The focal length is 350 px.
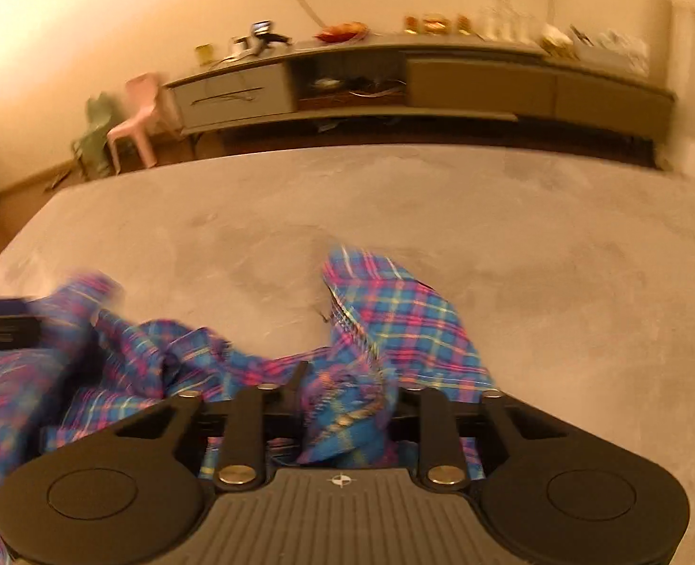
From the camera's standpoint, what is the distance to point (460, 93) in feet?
3.590

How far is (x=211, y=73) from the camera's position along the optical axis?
4.060 feet

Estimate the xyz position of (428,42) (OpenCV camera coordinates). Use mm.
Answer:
(290, -876, 1055)

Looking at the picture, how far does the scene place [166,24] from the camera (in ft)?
4.012

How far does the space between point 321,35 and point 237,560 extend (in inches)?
63.29

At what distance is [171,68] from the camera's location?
140.2cm

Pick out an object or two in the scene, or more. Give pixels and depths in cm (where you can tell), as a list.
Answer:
- long low TV cabinet (417, 82): 109.9 cm
- grey table (535, 253)
- pink plastic chair (137, 116): 158.8 cm

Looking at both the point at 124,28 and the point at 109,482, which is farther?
the point at 124,28

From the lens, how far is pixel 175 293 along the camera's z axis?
9.86 inches

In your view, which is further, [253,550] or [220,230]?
[220,230]

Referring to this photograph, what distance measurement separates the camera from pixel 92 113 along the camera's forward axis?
1.569 m

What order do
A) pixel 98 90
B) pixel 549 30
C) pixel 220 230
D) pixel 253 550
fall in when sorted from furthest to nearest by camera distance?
pixel 98 90 > pixel 549 30 > pixel 220 230 > pixel 253 550

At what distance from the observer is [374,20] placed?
119.1cm

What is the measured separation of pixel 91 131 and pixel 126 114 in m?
0.321

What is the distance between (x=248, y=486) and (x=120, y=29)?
213.5 cm

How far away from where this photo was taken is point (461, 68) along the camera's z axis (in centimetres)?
102.8

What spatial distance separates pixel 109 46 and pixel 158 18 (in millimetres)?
370

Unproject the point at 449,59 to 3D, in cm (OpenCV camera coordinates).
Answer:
(35.4, -78.0, 102.8)
